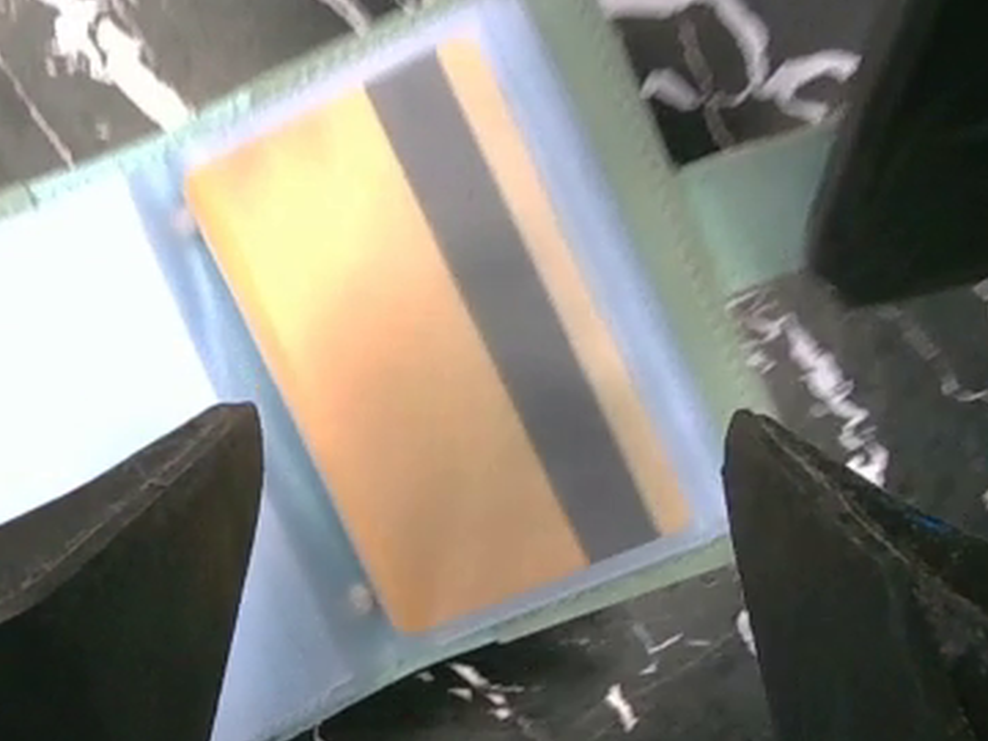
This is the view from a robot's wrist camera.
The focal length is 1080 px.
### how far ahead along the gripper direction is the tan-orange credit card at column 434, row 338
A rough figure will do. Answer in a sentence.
Along where the gripper points, the separation between its tips and the tan-orange credit card at column 434, row 338 is 2 cm.

